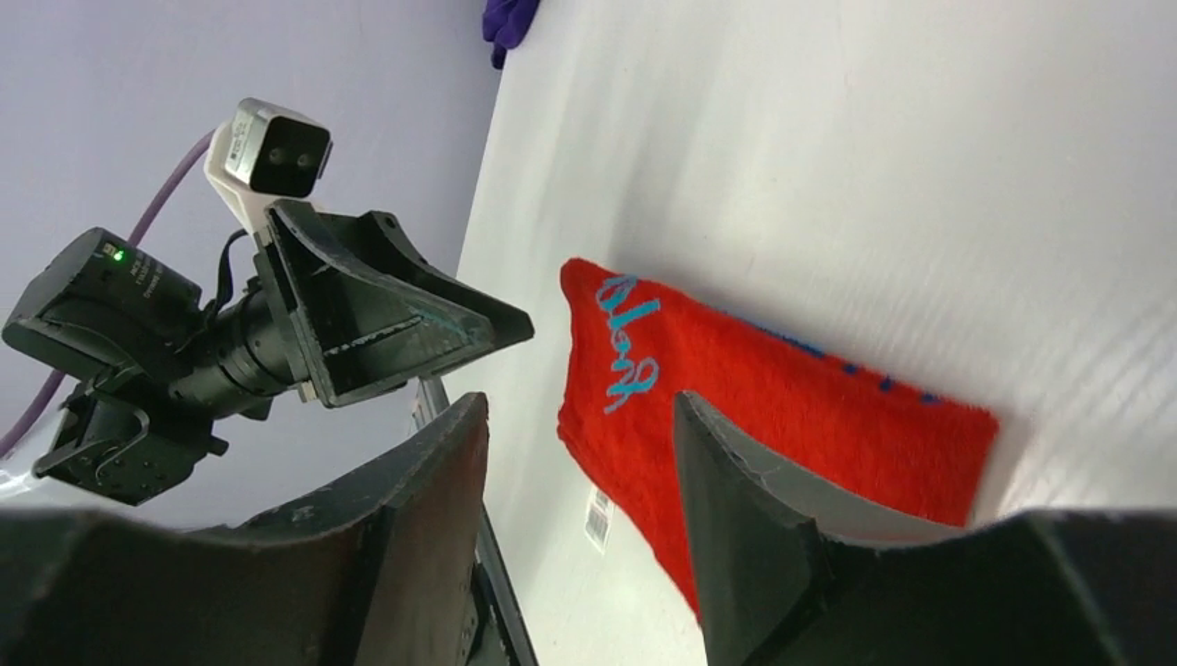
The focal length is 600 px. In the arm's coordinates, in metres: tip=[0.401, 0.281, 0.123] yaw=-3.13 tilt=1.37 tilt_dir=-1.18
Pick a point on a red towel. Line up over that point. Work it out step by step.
Red towel: at (897, 443)
Spot straight below the gripper: (867, 425)
Error right in the picture ≈ 0.010 m
Error up in the picture ≈ -0.007 m
Picture right, in the arm's axes = (cos(yaw), sin(yaw)) = (cos(-3.13), sin(-3.13)) = (-1.000, -0.012)
Picture up, in the arm's axes = (-sin(yaw), cos(yaw)) = (0.012, -1.000)
Move = error right · picture right + error up · picture up = 0.010 · (-1.000, -0.012) + (-0.007) · (0.012, -1.000) = (-0.010, 0.007) m
New position = tip + move = (0.401, 0.281) + (-0.010, 0.007) = (0.391, 0.288) m
Distance to move = √((-0.010)² + 0.007²) = 0.012 m
Lined up before the move (within 0.02 m)? 0.012 < 0.02, so yes
